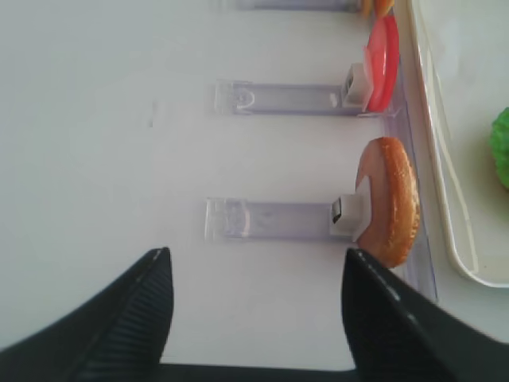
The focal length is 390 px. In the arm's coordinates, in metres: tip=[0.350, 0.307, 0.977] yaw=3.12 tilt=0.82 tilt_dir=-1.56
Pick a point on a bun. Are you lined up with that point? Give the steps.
Bun: at (390, 200)
Where the gripper would land if it went straight down: (264, 322)
Gap right in the picture ≈ 0.083 m
Gap up in the picture ≈ 0.065 m
Picture right, in the arm's axes = (cos(yaw), sin(yaw)) = (cos(3.12), sin(3.12)) = (-1.000, 0.022)
Picture up, in the arm's axes = (-sin(yaw), cos(yaw)) = (-0.022, -1.000)
Move = gap right × picture right + gap up × picture up = 0.083 × (-1.000, 0.022) + 0.065 × (-0.022, -1.000) = (-0.084, -0.063) m
Goal = tip + move = (0.350, 0.307) + (-0.084, -0.063) = (0.266, 0.244) m
Length of the move = √((-0.084)² + (-0.063)²) = 0.105 m
Lined up (within 0.02 m)? 0.105 ≥ 0.02, so no
